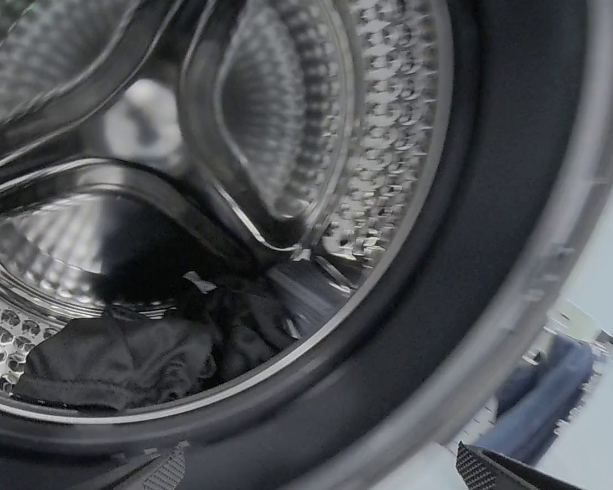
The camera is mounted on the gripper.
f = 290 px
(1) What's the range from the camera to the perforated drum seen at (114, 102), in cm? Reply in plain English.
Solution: The estimated depth of the perforated drum seen at (114, 102) from the camera is 23.2 cm.
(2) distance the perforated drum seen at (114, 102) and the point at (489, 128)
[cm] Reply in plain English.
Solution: The perforated drum seen at (114, 102) and the point at (489, 128) sit about 29.3 cm from each other.
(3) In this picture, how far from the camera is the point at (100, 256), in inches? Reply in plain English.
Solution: The point at (100, 256) is at a depth of 11.5 in.
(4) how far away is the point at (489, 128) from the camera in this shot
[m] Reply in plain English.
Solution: In camera coordinates, the point at (489, 128) has a depth of 0.116 m.
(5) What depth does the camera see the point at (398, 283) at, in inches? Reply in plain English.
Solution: The depth of the point at (398, 283) is 6.2 in.
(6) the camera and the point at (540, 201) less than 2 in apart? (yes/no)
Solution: No.
